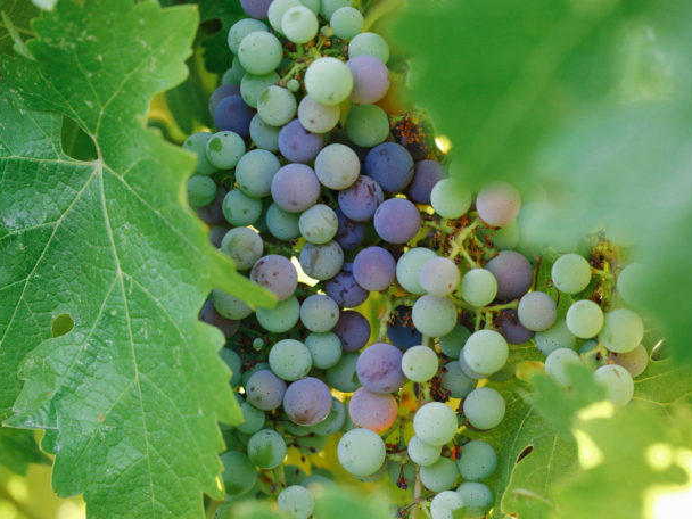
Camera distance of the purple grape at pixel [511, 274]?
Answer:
27.8cm
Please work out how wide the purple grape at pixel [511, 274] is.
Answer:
1.2cm
